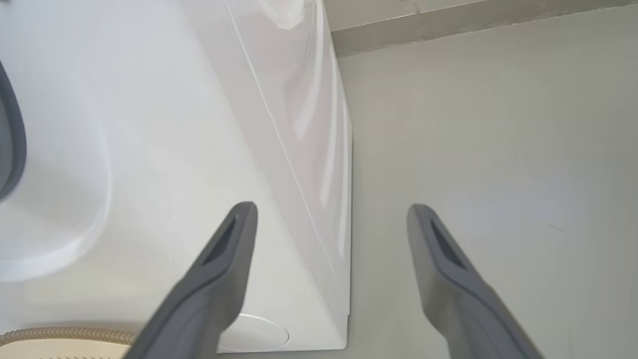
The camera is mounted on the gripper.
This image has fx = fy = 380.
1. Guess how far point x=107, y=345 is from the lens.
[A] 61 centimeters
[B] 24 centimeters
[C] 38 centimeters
C
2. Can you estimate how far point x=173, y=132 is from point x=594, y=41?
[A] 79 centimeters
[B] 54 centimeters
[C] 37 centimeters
A
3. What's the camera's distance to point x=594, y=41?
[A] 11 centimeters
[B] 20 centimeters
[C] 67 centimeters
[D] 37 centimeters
C
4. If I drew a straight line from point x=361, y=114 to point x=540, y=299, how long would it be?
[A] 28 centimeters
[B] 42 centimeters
B
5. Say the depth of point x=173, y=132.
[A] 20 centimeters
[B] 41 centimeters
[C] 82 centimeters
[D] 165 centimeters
A
